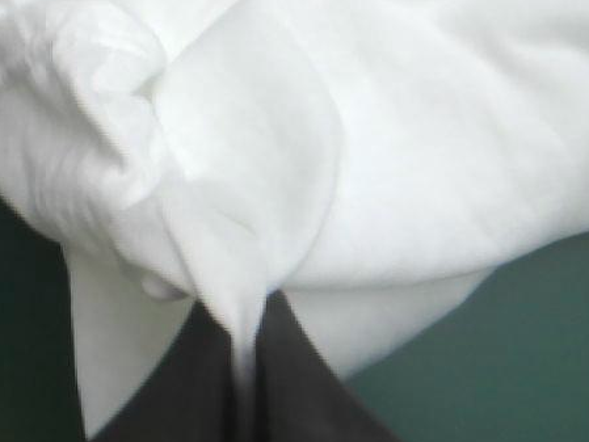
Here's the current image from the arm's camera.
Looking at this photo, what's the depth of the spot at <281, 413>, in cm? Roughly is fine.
8

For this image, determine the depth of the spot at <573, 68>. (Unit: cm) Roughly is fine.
21

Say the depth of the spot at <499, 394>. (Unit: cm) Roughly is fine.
22

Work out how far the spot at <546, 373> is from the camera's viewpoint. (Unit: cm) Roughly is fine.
22

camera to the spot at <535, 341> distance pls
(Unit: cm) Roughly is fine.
22

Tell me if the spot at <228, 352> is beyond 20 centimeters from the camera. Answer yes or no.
no

